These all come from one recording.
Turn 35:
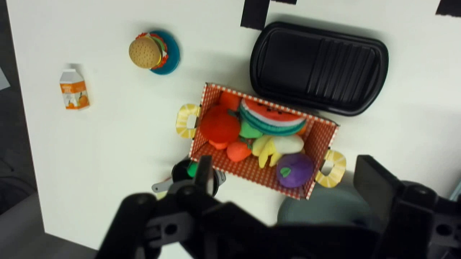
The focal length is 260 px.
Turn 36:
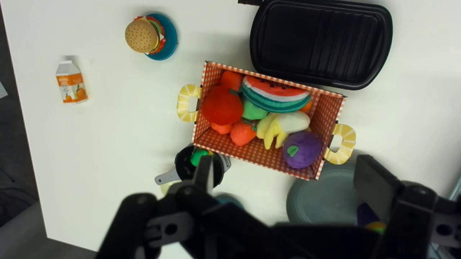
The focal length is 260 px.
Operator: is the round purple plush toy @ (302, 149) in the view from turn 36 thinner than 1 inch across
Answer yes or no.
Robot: no
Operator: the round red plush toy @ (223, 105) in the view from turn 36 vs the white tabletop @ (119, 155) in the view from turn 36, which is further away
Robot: The white tabletop is farther.
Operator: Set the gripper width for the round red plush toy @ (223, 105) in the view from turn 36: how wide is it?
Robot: Somewhere near 3.1 inches.
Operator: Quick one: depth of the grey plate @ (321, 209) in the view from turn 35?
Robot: The depth is 26.3 inches.
